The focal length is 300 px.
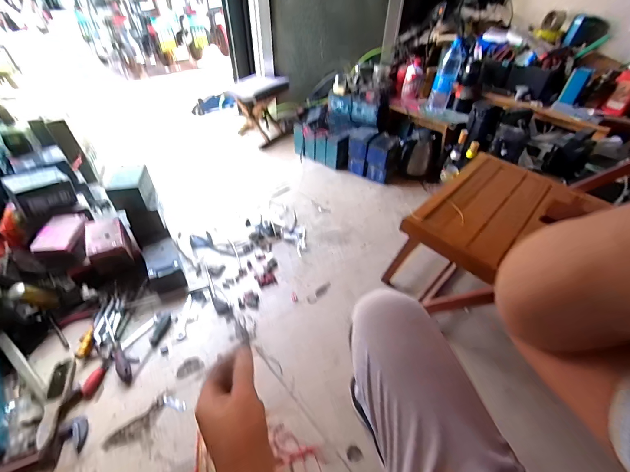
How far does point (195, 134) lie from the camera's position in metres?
1.877

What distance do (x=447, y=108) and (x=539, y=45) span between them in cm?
38.0

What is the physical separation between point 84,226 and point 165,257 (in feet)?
0.844

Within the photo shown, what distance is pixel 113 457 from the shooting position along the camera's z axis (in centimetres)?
67.4

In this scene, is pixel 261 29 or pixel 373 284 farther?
pixel 261 29

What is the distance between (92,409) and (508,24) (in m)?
2.047

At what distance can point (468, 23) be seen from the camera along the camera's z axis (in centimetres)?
139.6

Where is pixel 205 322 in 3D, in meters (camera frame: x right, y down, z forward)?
(-0.336, 0.264, 0.925)

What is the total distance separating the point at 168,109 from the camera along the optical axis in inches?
90.54

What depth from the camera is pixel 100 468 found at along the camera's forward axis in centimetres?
65.8

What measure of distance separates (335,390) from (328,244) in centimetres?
53.0

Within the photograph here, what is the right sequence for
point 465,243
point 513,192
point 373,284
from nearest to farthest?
1. point 465,243
2. point 513,192
3. point 373,284

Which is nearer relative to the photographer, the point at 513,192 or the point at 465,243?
the point at 465,243

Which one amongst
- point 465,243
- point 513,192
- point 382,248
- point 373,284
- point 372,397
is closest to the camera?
point 372,397

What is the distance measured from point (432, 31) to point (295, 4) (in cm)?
71.7

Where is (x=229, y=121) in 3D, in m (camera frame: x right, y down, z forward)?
(-0.571, -0.766, 2.020)

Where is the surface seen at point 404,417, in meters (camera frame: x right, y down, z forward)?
(0.120, 0.243, 0.404)

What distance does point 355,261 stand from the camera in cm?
112.0

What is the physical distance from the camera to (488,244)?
697 millimetres

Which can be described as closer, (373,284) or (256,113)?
(373,284)

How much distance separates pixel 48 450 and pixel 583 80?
6.265 ft

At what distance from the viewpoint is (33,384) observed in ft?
2.519

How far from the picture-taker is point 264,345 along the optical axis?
34.31 inches
